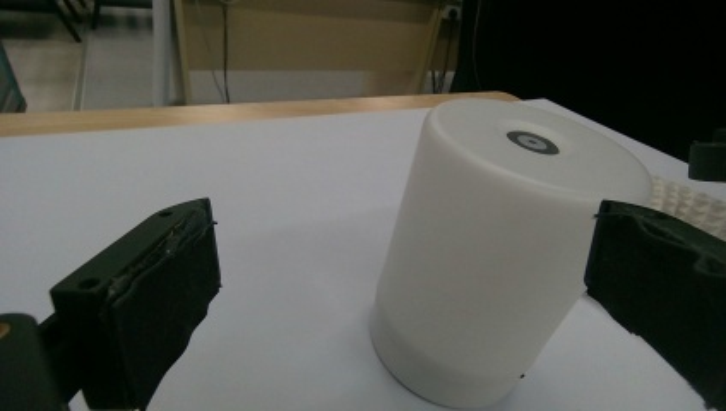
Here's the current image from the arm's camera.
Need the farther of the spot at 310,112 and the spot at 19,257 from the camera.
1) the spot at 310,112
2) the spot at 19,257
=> 1
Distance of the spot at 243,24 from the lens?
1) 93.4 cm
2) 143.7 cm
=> 2
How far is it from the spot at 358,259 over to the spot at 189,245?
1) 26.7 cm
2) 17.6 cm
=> 2
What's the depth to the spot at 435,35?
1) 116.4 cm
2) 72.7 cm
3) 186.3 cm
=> 3
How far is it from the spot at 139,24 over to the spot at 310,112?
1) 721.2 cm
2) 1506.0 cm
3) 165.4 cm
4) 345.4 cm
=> 4
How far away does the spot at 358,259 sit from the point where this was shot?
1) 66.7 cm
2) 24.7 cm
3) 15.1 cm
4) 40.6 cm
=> 2
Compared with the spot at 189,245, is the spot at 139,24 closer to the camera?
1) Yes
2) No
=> 2
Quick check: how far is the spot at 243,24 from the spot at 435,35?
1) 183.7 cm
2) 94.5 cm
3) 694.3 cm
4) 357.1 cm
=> 2
